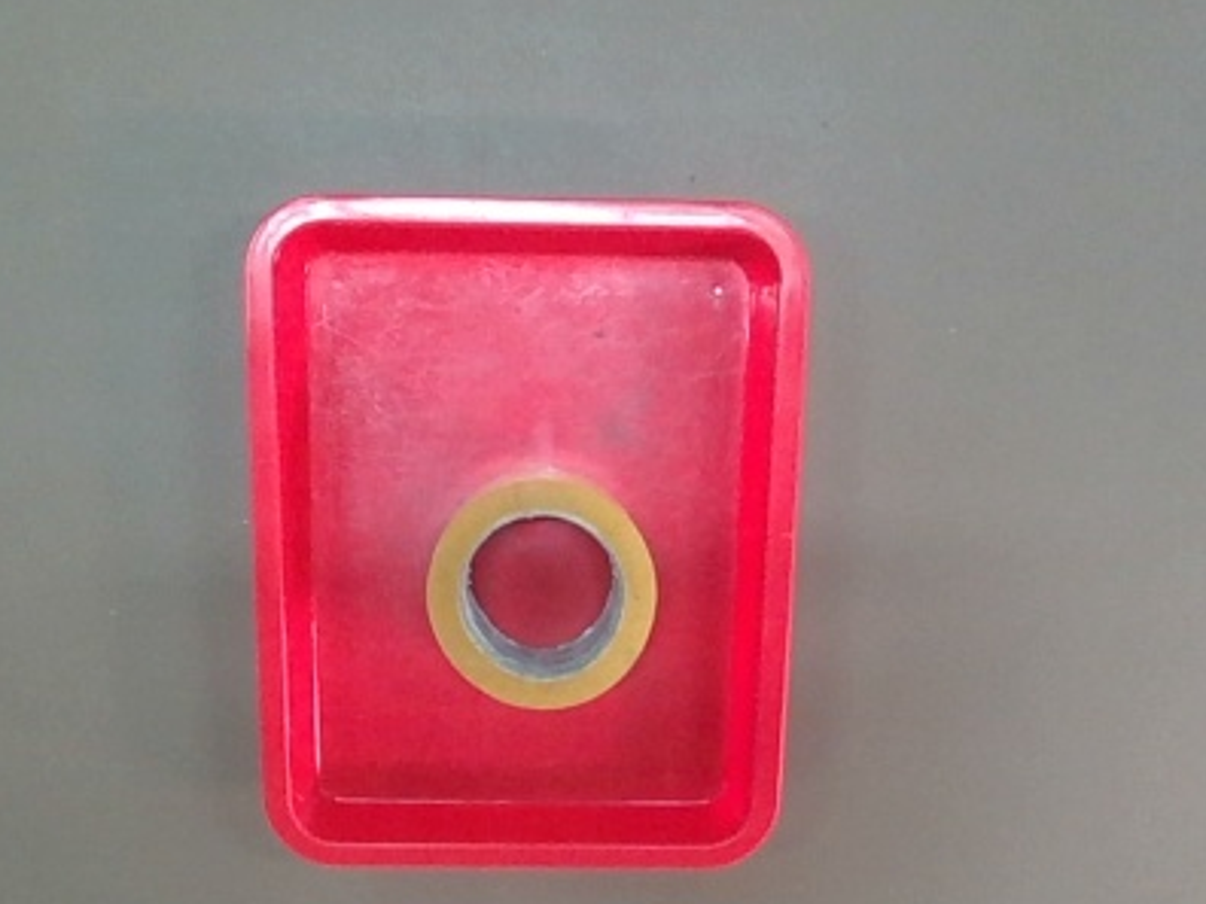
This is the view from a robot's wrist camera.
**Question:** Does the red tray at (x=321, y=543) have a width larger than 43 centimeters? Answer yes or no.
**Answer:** no

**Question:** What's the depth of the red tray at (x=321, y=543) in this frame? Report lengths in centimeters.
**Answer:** The depth is 60.3 centimeters.

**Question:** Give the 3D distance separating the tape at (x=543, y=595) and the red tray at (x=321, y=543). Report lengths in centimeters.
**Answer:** 11.7 centimeters

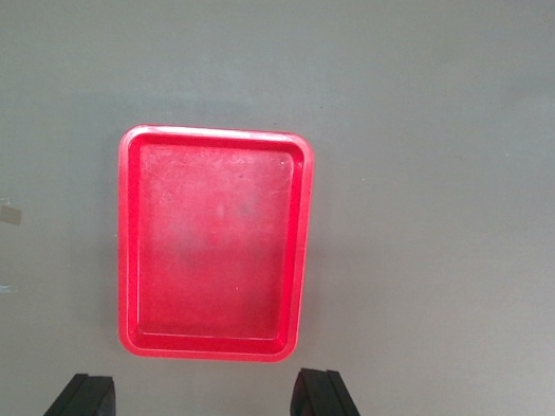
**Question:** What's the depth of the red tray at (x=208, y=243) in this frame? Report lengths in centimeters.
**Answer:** The depth is 60.3 centimeters.

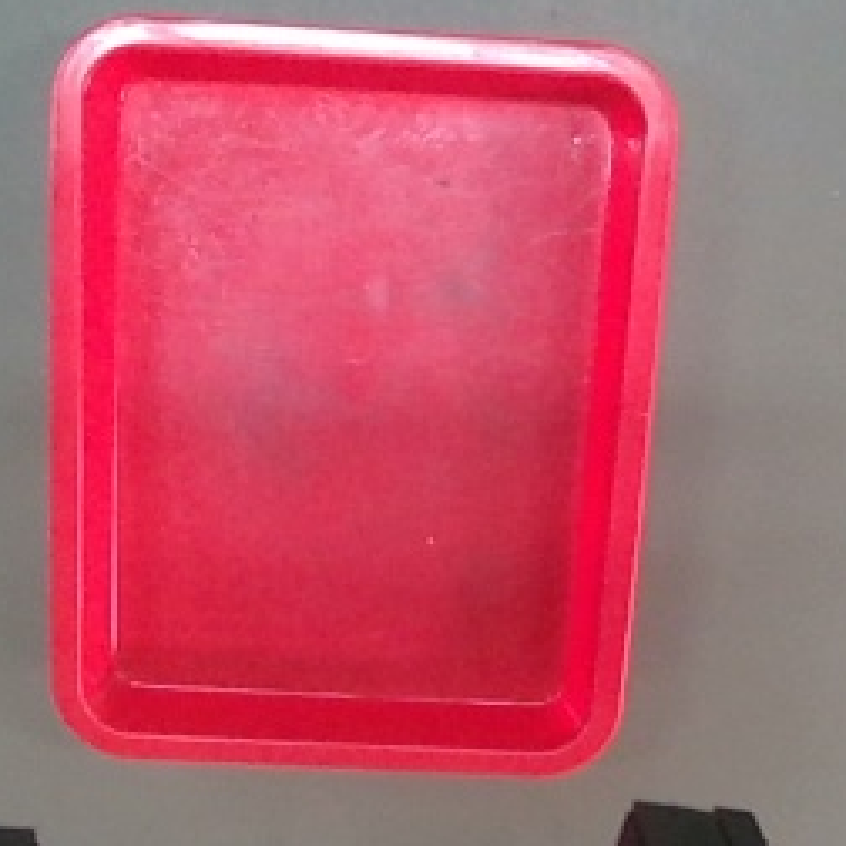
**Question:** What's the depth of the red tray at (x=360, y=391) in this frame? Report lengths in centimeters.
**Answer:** The depth is 59.8 centimeters.

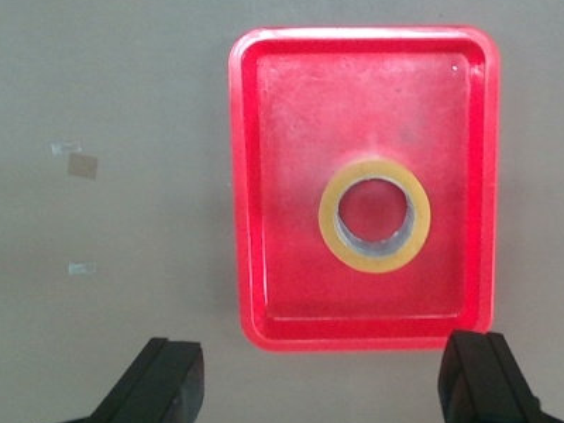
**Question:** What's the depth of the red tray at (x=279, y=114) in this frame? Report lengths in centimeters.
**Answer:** The depth is 56.5 centimeters.

